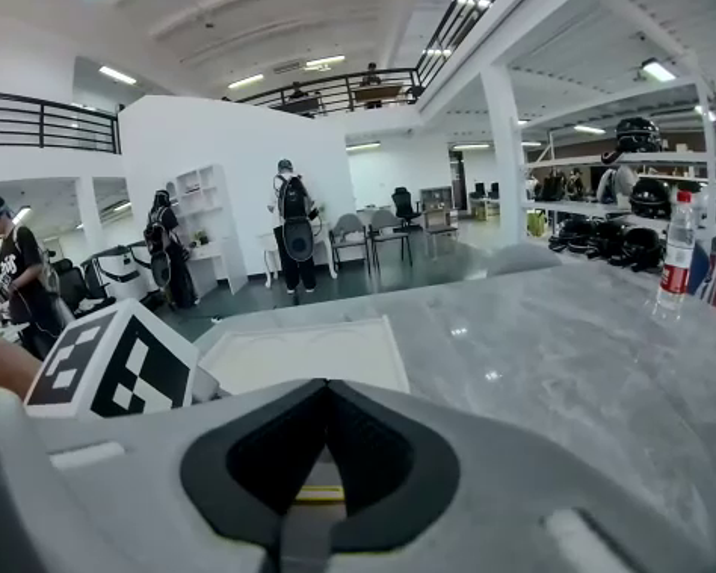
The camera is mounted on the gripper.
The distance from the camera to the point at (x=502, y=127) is 2.0 m.
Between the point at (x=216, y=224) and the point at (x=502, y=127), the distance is 4.0 m.
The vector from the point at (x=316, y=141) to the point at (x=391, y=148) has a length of 2.1 m.
